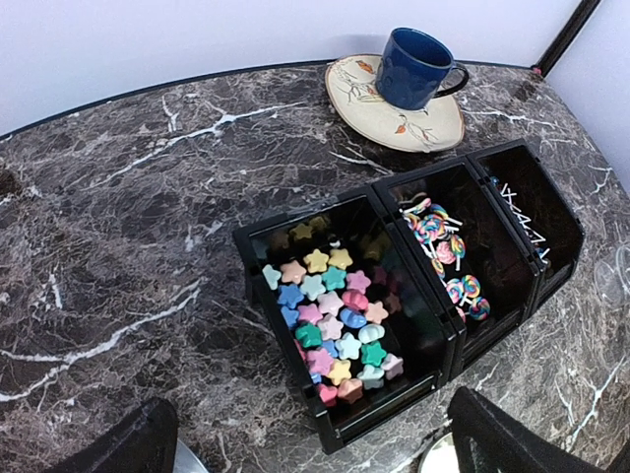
how far left-right is the black tray located at column 510, row 162 relative to the hand
0.254 m to the right

Break down the path from the hand to the pale round coaster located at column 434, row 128 into its three gripper-frame parts.
0.169 m to the right, 0.051 m up, 0.384 m forward

Forward distance along the tool axis, fingertips to the black tray located at column 510, row 162?
0.314 m

